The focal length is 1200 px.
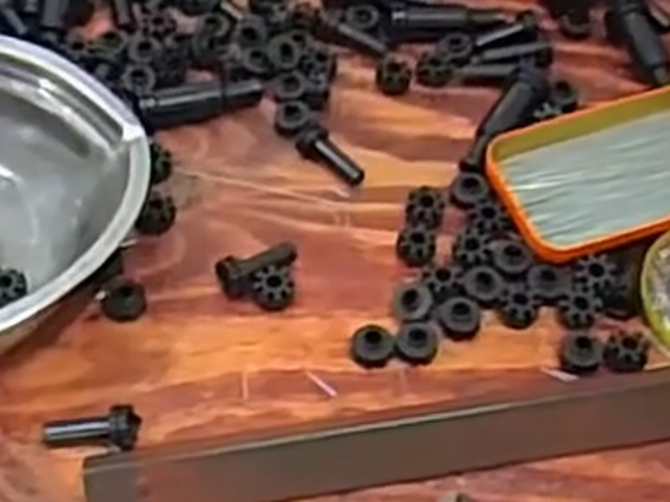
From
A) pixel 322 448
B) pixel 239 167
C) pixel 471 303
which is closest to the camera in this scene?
pixel 322 448

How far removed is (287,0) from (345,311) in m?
0.204

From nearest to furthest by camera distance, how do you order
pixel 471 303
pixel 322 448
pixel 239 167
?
pixel 322 448, pixel 471 303, pixel 239 167

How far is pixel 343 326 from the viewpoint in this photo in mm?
554

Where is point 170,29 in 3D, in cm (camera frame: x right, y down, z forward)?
(-9.1, -12.3, 66.0)

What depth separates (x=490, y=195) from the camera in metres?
0.592

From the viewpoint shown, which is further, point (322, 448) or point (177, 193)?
point (177, 193)

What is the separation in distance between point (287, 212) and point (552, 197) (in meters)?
0.131

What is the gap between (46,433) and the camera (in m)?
0.511

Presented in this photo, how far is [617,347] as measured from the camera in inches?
21.22

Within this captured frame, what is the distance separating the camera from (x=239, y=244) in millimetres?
580

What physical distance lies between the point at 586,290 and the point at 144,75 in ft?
0.854

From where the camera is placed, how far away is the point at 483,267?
1.856 ft

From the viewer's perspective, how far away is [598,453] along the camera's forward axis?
0.516m

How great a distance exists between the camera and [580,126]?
621 millimetres

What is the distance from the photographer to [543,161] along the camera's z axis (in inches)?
23.73

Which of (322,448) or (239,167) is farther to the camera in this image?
(239,167)

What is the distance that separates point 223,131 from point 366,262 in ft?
0.367

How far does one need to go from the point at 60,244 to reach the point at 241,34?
163 mm

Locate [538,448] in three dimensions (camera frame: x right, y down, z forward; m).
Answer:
(0.087, 0.084, 0.513)

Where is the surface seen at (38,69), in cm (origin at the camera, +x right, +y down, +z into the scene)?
(-14.3, -8.7, 57.3)

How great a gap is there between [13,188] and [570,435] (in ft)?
0.961

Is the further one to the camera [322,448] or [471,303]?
[471,303]
